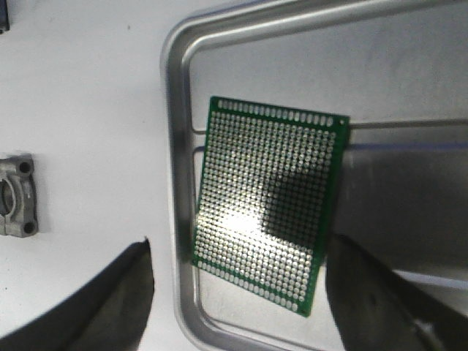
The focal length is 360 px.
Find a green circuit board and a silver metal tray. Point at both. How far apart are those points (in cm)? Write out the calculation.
Green circuit board: at (272, 160), depth ≈ 14.4 cm
Silver metal tray: at (381, 62), depth ≈ 12.0 cm
Gap across the image ≈ 4.6 cm
Depth gap = 14.4 - 12.0 = 2.4 cm
Distance = √(gap across the image² + depth gap²) = √(4.6² + 2.4²) = 5.2 cm
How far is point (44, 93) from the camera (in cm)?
22.8
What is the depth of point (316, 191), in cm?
13.6
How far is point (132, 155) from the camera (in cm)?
19.2
